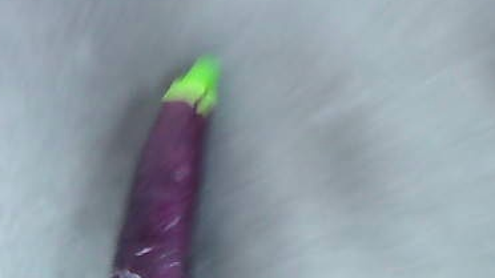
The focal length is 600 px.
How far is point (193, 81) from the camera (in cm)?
31.8
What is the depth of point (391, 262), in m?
0.31
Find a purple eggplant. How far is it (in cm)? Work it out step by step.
Pixel: (155, 242)
Edge pixels: (125, 219), (191, 227)
Size in the image = √((191 - 125)² + (227 - 219)²) = 66 px
Actual size ≈ 3.1 cm
Depth = focal length × actual size / size in the image = 600 × 3.1 / 66 = 28.2 cm
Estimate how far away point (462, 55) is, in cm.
33.9
